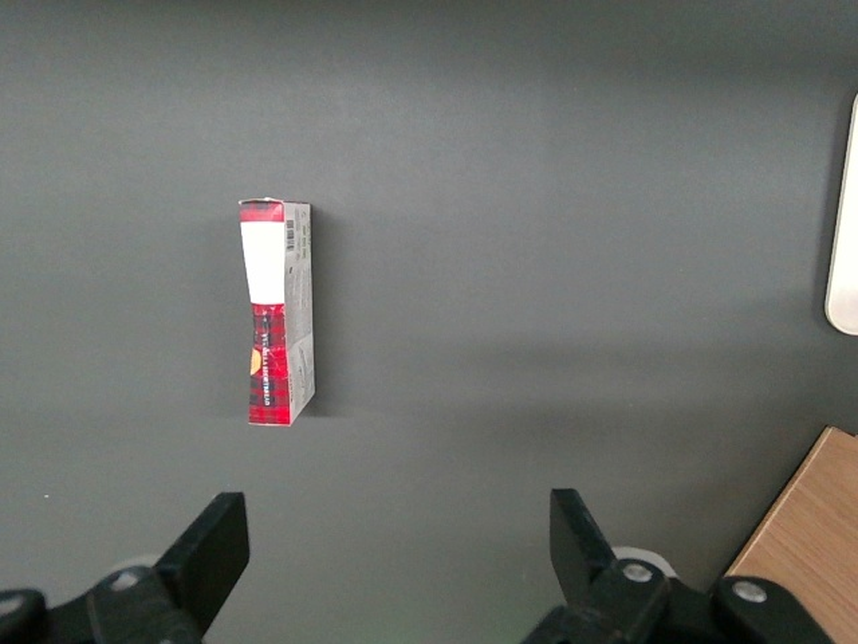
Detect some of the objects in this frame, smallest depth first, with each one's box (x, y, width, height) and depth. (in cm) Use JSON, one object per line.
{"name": "red and white box", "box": [240, 199, 75, 228], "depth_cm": 44.0}
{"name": "brown wooden board", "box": [727, 427, 131, 216], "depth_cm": 55.3}

